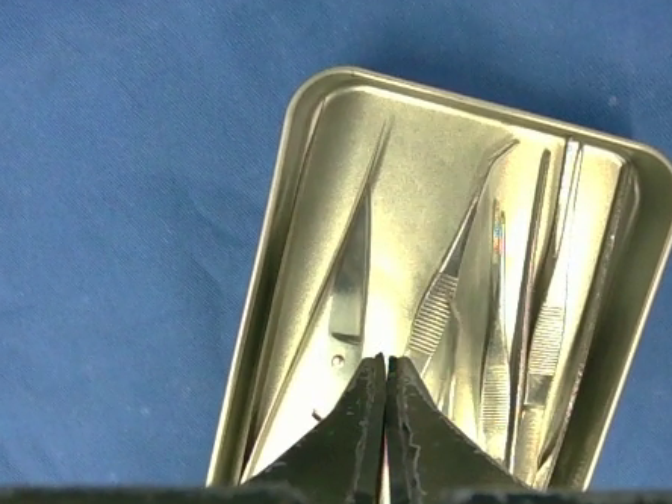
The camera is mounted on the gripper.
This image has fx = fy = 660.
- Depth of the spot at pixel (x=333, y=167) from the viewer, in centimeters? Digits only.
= 16.7
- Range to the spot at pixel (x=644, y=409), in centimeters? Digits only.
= 16.5
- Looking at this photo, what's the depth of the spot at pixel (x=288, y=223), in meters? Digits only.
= 0.170
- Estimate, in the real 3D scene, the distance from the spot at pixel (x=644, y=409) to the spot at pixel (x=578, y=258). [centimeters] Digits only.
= 4.5
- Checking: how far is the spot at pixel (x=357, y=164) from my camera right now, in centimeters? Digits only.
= 16.6
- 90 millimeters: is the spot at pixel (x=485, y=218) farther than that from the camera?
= Yes.
